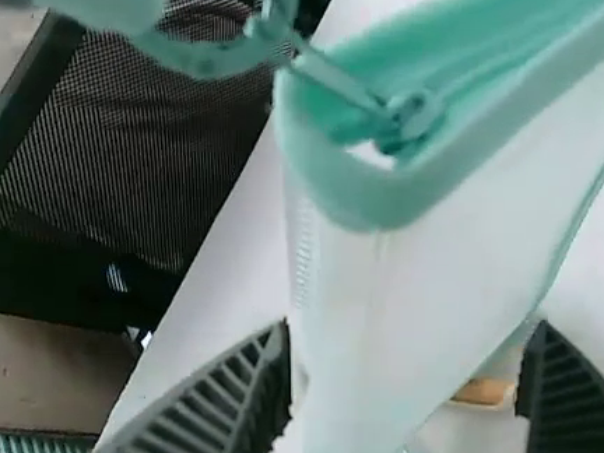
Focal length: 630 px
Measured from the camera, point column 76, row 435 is 112 centimetres away.
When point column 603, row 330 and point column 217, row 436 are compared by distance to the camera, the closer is point column 217, row 436.
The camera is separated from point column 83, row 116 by 59 centimetres.
